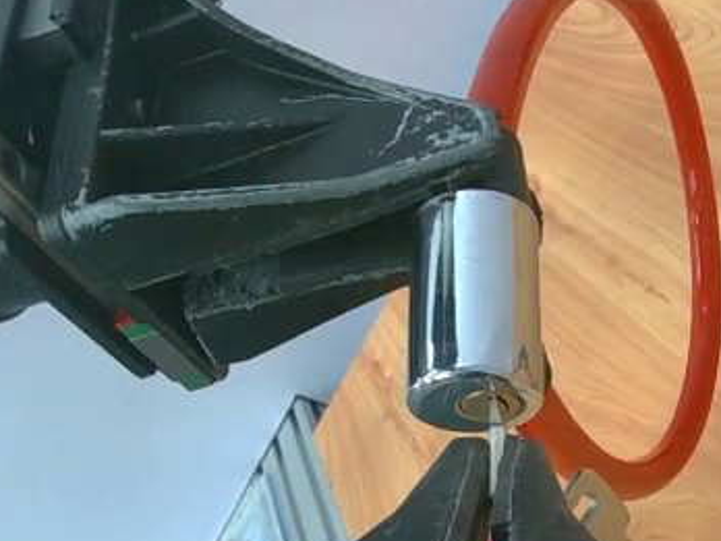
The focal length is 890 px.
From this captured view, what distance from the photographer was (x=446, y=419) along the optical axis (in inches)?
6.16

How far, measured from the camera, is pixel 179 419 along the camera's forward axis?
0.743 m

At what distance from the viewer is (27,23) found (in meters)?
0.207

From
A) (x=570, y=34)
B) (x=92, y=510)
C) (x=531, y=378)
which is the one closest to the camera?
(x=531, y=378)

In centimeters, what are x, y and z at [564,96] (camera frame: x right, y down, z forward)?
(12.9, -11.0, 55.7)

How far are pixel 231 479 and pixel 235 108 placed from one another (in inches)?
24.13

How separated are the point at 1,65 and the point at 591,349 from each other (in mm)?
313

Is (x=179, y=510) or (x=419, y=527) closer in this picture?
(x=419, y=527)

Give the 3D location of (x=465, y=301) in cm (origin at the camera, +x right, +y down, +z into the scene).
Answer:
(1.9, 0.5, 15.6)

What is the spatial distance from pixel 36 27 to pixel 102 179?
0.141 ft

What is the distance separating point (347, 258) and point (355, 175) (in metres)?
0.021

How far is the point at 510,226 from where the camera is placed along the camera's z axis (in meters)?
0.165

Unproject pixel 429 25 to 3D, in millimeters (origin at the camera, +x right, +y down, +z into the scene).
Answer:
(54, -178, 667)

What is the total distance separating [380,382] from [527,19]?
0.432 meters

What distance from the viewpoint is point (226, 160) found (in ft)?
0.629

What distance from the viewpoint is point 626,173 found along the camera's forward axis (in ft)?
1.529

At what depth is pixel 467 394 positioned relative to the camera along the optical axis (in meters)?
0.152

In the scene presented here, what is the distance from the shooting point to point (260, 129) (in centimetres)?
18.9

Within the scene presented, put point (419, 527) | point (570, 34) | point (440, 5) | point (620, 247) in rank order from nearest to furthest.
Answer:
point (419, 527) < point (620, 247) < point (570, 34) < point (440, 5)

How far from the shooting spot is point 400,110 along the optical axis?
182mm

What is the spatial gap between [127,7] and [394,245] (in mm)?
85

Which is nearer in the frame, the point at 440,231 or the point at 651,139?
the point at 440,231

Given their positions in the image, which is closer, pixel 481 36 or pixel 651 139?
pixel 651 139
